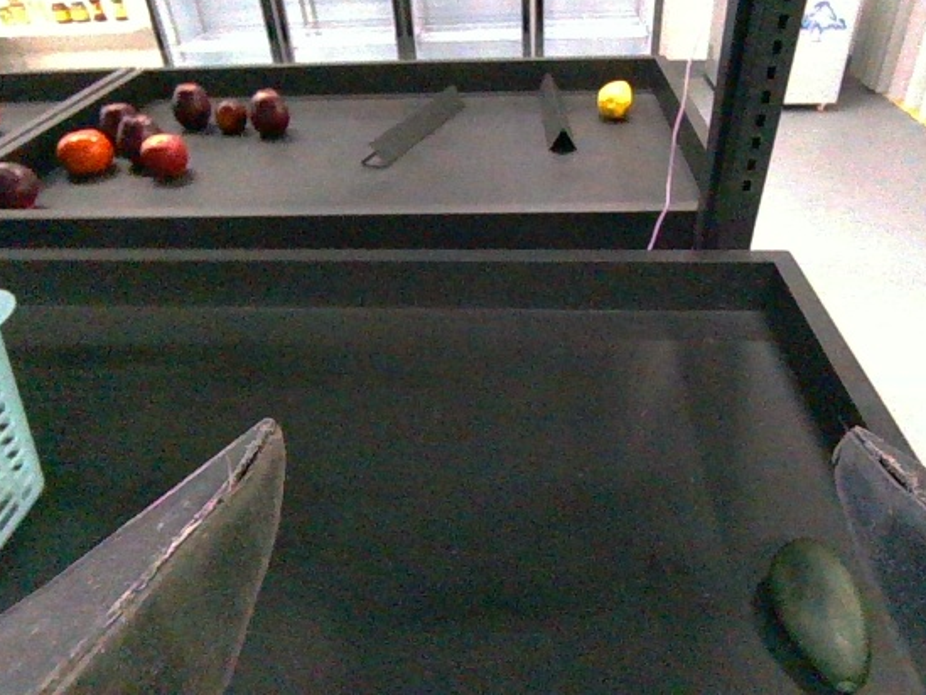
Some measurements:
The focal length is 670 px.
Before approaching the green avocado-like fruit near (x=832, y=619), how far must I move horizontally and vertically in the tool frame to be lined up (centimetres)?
The alignment correction needed for the green avocado-like fruit near (x=832, y=619) in the end effector's frame is 20.8 cm to the right and 33.5 cm down.
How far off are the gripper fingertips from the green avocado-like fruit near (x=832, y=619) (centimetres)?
The green avocado-like fruit near (x=832, y=619) is 44.2 cm away.
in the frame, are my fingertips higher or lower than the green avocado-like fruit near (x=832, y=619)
The fingertips are higher in the frame.
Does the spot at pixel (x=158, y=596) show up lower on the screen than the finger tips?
Yes.
